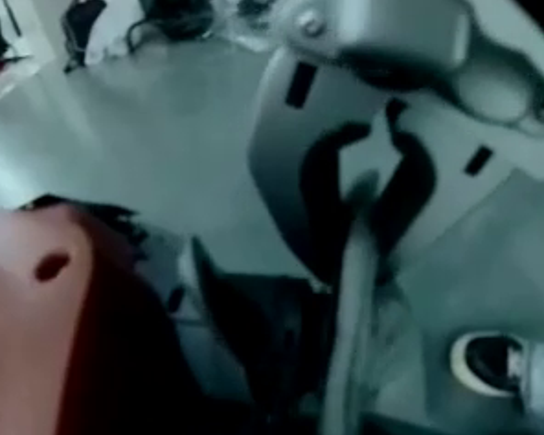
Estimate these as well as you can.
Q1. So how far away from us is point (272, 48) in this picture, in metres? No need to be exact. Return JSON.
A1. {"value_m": 1.5}

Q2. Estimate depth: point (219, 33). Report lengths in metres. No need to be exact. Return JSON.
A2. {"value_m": 1.7}

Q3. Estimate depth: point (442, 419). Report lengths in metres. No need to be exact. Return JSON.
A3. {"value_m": 0.3}

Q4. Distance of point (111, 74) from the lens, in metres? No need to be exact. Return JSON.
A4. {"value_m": 1.6}

